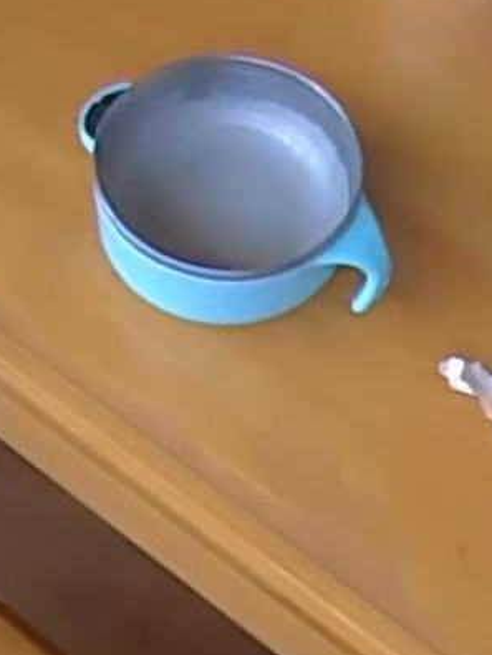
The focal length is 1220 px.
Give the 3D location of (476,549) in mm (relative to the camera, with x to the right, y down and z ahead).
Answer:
(102, 98, 563)

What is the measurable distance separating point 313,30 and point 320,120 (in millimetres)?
132

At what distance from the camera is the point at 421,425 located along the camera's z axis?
1.919 ft

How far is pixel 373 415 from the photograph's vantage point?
587 millimetres

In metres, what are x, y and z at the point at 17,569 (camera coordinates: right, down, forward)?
(-0.252, 0.266, 1.339)

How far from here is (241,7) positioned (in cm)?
73.5

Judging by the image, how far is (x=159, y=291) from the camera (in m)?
0.576

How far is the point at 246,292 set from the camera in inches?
21.95

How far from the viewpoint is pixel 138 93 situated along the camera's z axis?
60.7 centimetres

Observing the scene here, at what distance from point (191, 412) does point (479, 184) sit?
21.0 cm

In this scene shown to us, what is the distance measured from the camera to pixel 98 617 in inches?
52.72

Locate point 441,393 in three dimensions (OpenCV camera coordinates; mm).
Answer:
(92, 31, 590)

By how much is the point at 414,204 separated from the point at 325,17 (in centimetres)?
15.0

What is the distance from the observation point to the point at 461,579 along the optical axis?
0.559m

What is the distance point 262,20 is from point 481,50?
0.130 metres

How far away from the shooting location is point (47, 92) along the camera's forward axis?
68.3cm

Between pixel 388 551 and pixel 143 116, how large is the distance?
23.9 cm
